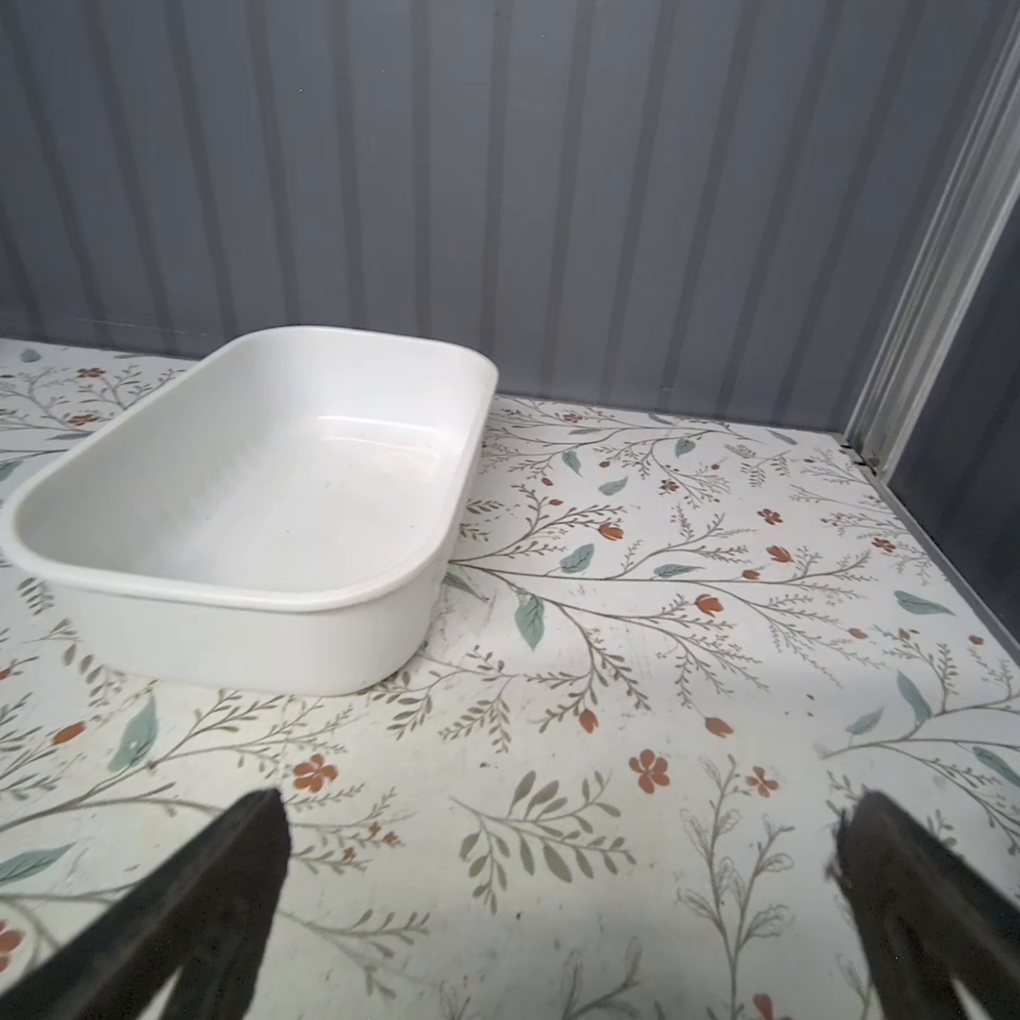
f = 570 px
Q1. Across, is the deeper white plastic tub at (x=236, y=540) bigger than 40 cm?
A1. No.

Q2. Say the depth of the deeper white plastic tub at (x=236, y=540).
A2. Around 30.3 cm.

